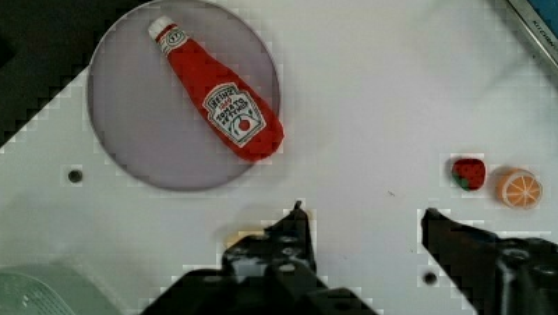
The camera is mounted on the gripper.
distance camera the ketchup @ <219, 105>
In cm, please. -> 47.6 centimetres
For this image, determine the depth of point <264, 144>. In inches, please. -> 18.8 inches
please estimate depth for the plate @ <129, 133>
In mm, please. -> 518 millimetres
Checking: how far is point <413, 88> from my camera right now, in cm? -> 56.0 centimetres
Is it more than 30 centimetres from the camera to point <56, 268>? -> yes
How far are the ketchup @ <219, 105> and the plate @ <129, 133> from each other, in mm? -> 125 millimetres
